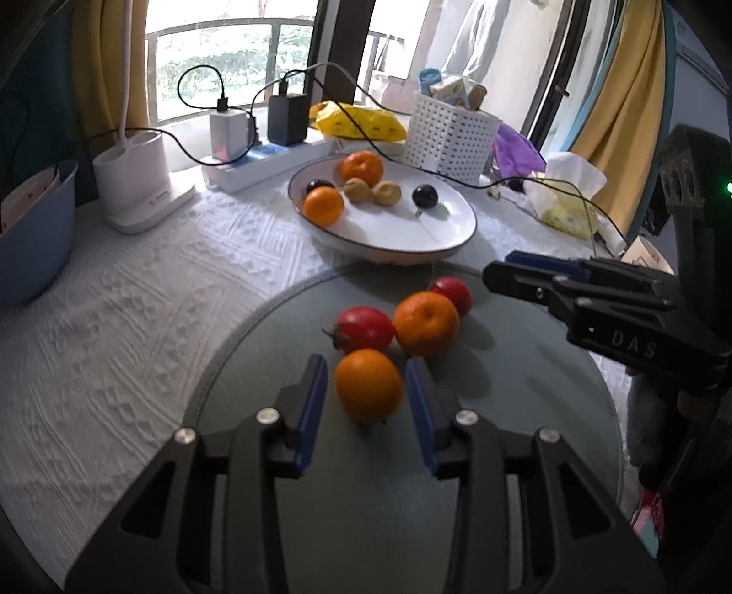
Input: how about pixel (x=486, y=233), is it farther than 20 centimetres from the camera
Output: Yes
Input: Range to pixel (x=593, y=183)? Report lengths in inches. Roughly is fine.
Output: 12 inches
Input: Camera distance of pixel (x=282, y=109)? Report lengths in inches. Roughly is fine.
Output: 11 inches
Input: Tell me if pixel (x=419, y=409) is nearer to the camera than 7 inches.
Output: Yes
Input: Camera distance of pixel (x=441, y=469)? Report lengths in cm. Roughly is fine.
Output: 7 centimetres
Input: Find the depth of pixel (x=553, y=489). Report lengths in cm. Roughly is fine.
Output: 4 centimetres
